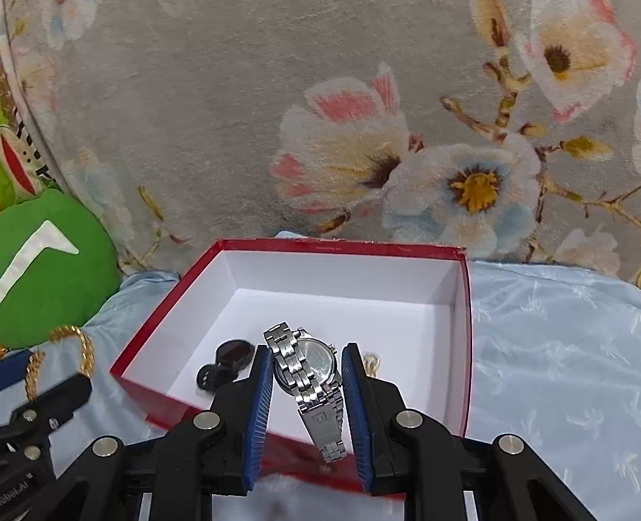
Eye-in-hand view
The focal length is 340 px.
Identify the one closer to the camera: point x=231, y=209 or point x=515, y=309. Point x=515, y=309
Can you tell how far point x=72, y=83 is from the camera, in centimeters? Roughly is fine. Around 37 centimetres
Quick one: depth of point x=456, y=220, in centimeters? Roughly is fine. Around 42 centimetres
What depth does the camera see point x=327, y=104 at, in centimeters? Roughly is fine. Around 35 centimetres
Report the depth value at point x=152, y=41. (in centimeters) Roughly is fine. Around 32 centimetres
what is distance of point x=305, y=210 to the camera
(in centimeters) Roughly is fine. Around 46 centimetres
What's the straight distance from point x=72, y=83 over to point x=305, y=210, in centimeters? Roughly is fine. Around 43 centimetres
